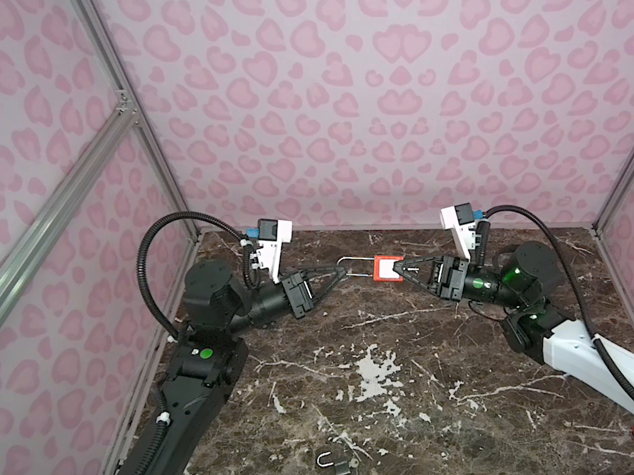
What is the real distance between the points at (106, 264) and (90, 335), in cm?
15.2
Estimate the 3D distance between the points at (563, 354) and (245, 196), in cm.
91.4
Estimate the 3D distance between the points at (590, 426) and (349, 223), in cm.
78.9
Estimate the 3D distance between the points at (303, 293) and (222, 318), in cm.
11.8
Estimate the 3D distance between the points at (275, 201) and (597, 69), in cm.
84.4
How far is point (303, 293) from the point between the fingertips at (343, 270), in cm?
7.6
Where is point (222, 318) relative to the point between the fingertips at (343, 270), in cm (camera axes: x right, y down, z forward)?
-14.8, 5.9, -10.8
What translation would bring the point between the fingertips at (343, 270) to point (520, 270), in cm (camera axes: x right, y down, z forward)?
24.3, -0.1, -8.5
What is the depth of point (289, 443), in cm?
85.5
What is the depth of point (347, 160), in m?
1.100
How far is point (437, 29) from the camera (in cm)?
87.0
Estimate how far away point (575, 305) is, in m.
1.056
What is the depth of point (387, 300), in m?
1.073
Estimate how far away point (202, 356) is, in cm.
53.7
